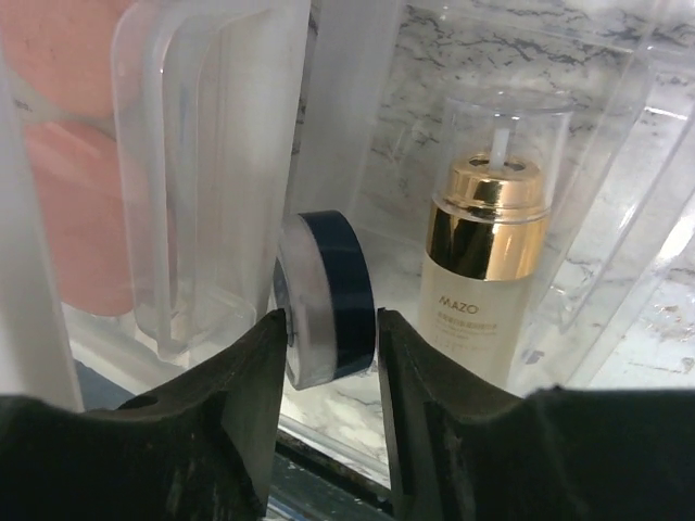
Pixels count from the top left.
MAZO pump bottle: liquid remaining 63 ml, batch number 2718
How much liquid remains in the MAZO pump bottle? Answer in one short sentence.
The MAZO pump bottle has 63 ml of liquid remaining.

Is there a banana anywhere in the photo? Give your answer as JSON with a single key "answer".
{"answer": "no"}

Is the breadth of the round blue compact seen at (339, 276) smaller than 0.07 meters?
Yes

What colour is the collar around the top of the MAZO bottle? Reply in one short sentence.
The collar is shiny gold.

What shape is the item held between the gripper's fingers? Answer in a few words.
Round and flat, like a disc

